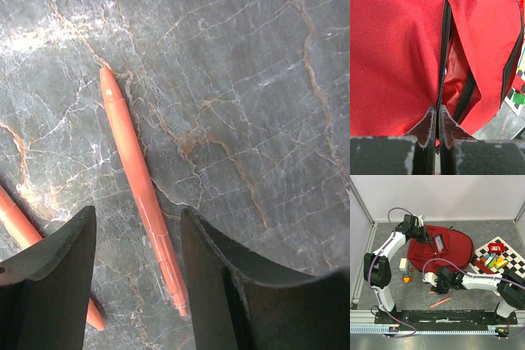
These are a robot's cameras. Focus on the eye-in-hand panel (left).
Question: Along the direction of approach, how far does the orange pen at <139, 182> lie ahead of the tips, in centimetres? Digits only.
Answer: 2.1

